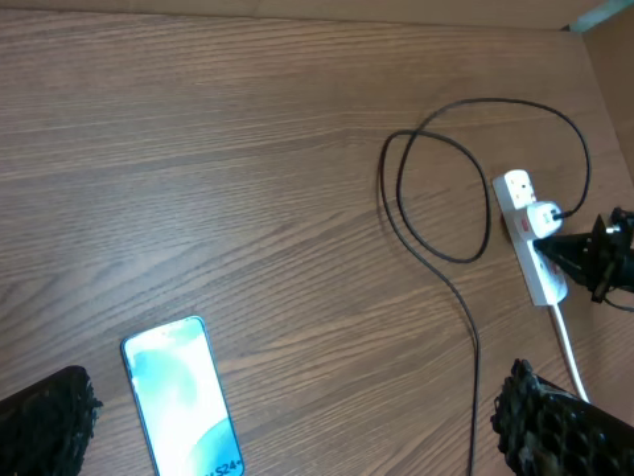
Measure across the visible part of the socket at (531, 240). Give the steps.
True span ≈ 20.7 cm
Opposite edges: (507, 172), (553, 303)
Span in the image = √((553 − 507)² + (303 − 172)²) = 139 px
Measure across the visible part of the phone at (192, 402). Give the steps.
True span ≈ 7.5 cm
Opposite edges: (140, 417), (222, 394)
Span in the image = √((222 − 140)² + (417 − 394)²) = 85 px
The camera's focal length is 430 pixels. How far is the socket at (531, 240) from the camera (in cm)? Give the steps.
Depth = focal length × true span / span in the image = 430 × 20.7 / 139 = 64.0 cm
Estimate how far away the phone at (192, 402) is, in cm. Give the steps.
Depth = focal length × true span / span in the image = 430 × 7.5 / 85 = 37.9 cm
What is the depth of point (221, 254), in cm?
44.6
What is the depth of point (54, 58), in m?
0.41
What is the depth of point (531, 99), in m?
0.76
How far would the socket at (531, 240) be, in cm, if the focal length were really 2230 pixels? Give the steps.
Depth = focal length × true span / span in the image = 2230 × 20.7 / 139 = 332.1 cm
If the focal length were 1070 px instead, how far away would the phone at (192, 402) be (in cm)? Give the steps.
Depth = focal length × true span / span in the image = 1070 × 7.5 / 85 = 94.4 cm
